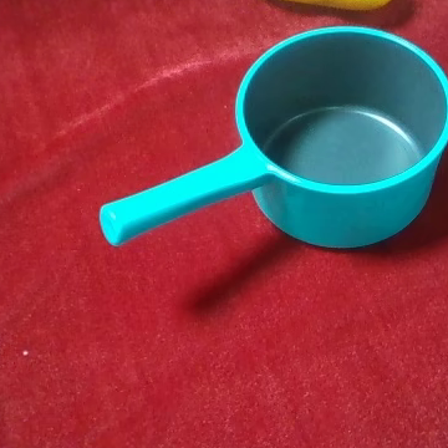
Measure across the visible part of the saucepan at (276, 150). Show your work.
True size ≈ 10.2 cm
Edges: (276, 226), (278, 42)
Apparent size = √((278 - 276)² + (226 - 42)²) = 184 px
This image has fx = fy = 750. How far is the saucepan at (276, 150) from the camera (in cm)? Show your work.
Distance from the camera = focal length × true size / apparent size = 750 × 10.2 / 184 = 41.6 cm
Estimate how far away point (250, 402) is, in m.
0.379
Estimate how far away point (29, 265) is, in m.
0.426
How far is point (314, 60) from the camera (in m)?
0.435
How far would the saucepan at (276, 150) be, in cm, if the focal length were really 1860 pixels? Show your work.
Distance from the camera = focal length × true size / apparent size = 1860 × 10.2 / 184 = 103.1 cm
